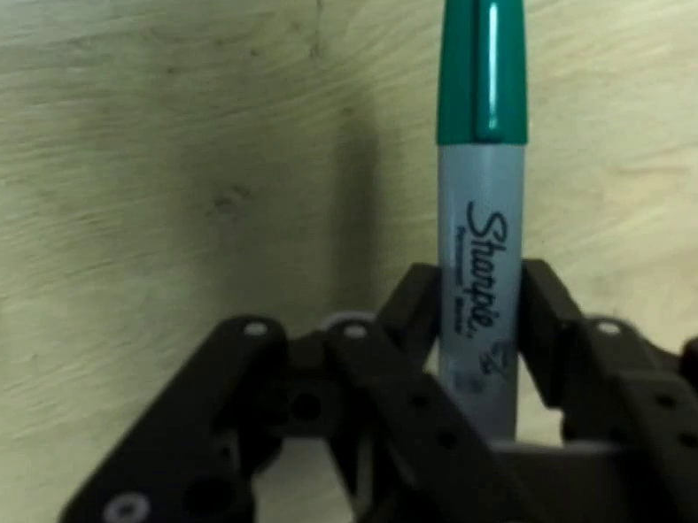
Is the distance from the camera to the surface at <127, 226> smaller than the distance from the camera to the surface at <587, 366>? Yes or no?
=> no
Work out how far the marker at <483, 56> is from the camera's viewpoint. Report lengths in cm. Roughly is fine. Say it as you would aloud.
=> fifteen centimetres
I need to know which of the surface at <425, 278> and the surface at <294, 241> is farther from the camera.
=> the surface at <294, 241>
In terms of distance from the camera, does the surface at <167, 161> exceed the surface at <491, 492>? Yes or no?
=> yes
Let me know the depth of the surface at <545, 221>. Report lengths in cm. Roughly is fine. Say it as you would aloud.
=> thirty-six centimetres
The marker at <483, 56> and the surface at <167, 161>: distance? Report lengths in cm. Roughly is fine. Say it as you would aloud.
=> seventeen centimetres
